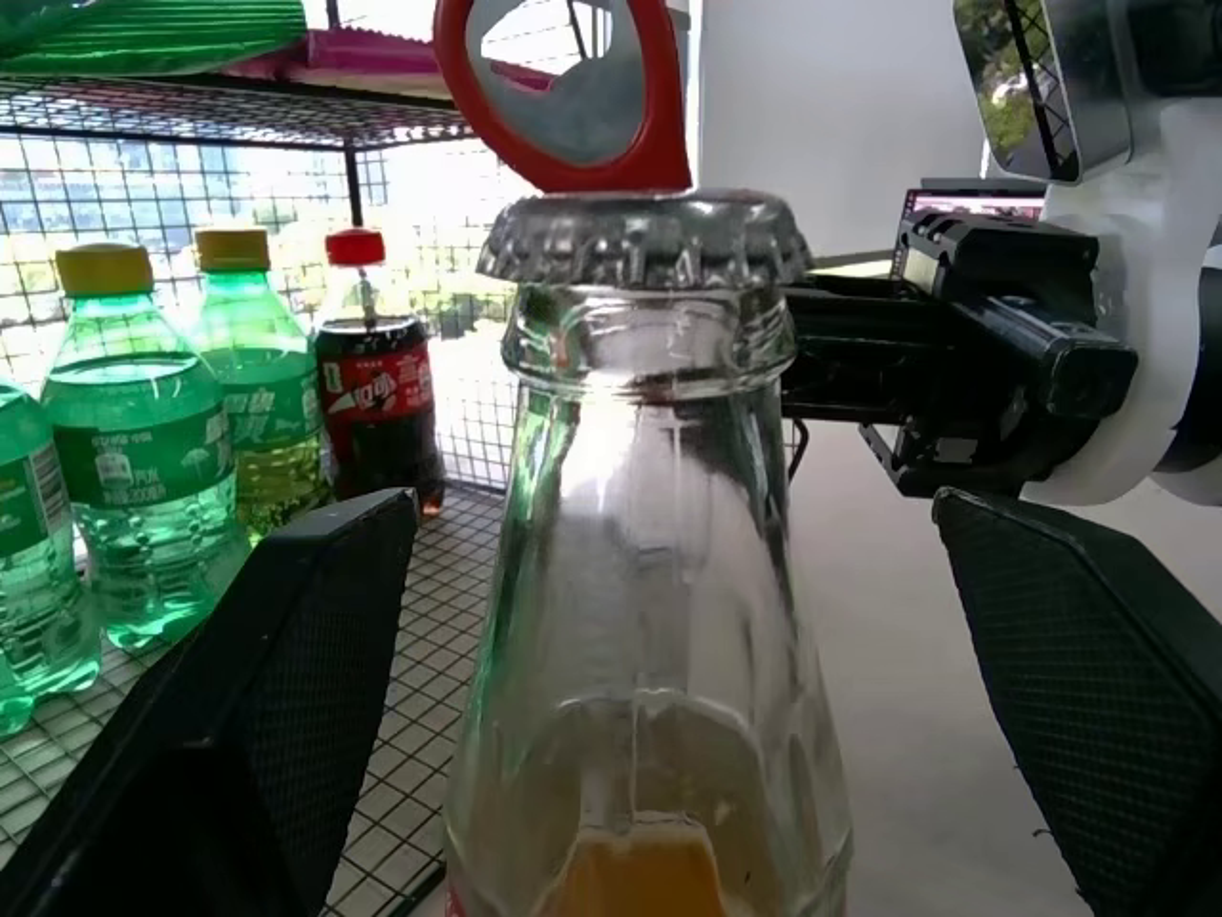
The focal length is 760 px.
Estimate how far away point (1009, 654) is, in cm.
8.3
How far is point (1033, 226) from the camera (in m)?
0.14
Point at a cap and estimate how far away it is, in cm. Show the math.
Pixel: (100, 268)
Opposite edges: (103, 243), (106, 294)
Size in pixels = sqrt((106 - 103)^2 + (294 - 243)^2) = 51 px
True size ≈ 1.8 cm
Distance = focal length * true size / size in pixels = 760 * 1.8 / 51 = 26.8 cm
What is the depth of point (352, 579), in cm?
7.8
